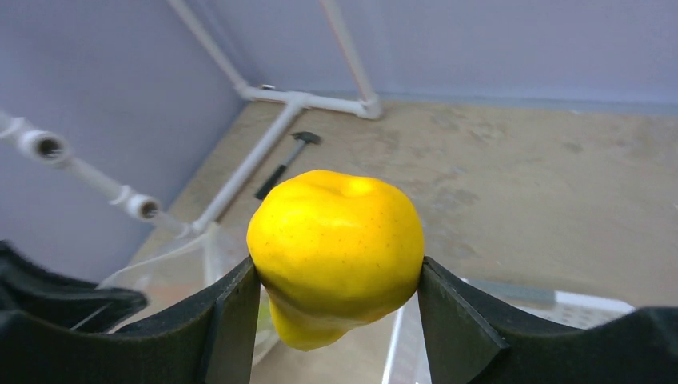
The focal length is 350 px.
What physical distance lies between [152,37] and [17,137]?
0.370 m

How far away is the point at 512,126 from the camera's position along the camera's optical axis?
21.23 inches

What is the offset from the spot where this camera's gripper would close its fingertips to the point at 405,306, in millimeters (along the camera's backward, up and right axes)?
(-223, -91, 66)

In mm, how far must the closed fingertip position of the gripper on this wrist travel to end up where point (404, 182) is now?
423

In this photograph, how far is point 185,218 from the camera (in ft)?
2.312

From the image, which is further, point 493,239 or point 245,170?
point 245,170

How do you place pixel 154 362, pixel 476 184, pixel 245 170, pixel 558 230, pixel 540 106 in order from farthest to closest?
pixel 245 170 > pixel 540 106 > pixel 476 184 > pixel 558 230 > pixel 154 362

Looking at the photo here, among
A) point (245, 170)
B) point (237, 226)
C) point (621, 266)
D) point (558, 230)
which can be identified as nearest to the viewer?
point (621, 266)

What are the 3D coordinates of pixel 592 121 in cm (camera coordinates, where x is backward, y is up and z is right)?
(-49.5, 10.9, 35.6)

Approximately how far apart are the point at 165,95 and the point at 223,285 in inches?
29.17

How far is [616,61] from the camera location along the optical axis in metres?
0.457

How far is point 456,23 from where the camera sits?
522 mm

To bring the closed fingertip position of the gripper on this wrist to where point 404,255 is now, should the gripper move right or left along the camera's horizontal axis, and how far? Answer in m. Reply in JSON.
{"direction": "right", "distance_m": 0.022}

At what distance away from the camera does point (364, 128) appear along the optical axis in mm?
657

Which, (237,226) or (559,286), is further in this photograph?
(237,226)

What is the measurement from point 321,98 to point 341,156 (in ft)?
0.511

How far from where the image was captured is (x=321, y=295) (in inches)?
4.41

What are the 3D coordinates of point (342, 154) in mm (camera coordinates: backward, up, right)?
(-643, 79, -5)

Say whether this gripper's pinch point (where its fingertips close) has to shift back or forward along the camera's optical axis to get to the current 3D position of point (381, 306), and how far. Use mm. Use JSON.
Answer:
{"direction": "back", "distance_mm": 31}

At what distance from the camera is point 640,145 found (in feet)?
1.479

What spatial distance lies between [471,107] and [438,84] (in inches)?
3.30

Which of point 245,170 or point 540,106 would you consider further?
point 245,170

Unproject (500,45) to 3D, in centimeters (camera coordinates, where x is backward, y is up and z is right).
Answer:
(-51.7, 22.7, 23.2)

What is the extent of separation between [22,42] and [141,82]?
0.578 feet

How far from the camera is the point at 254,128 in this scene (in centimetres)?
78.6

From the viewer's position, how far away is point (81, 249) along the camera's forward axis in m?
0.642

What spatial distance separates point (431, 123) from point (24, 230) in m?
0.707
